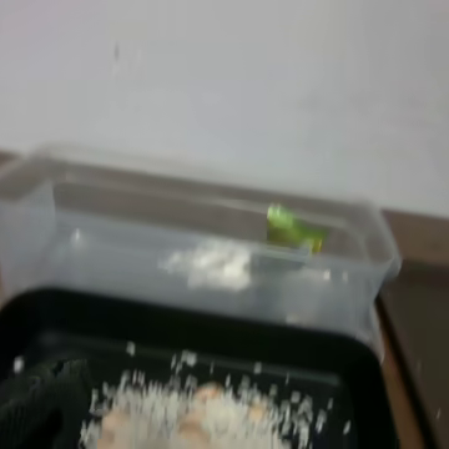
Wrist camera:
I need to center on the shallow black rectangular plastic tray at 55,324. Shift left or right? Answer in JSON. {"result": "left"}
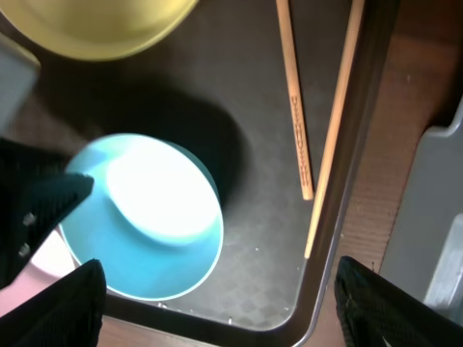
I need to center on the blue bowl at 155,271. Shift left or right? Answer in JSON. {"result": "left"}
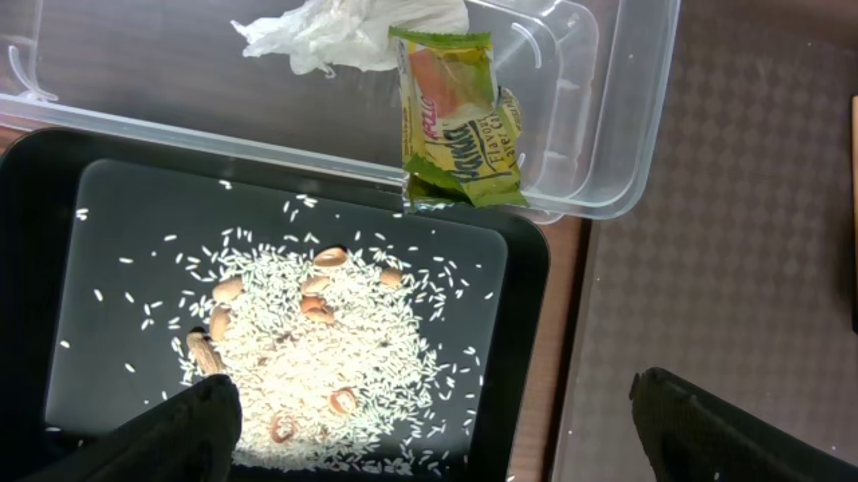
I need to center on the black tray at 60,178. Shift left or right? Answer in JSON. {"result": "left"}
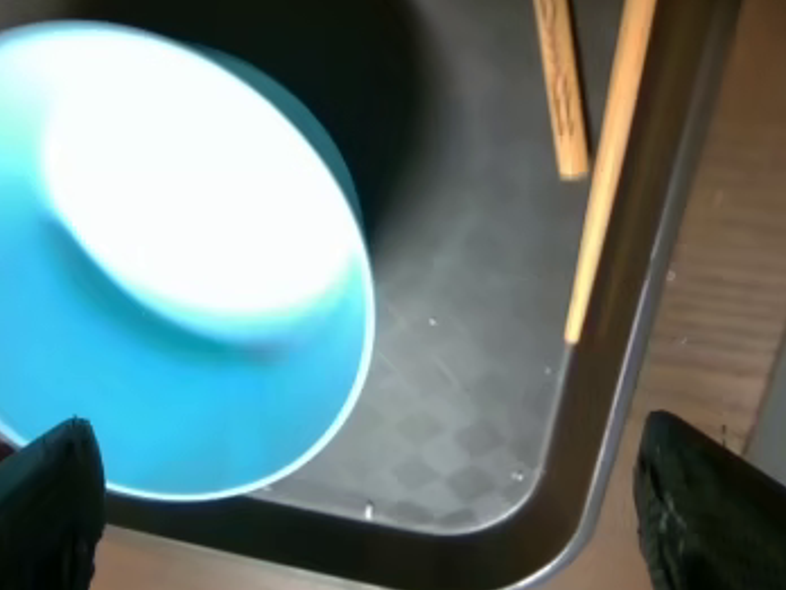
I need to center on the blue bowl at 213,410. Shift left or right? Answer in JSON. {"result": "left"}
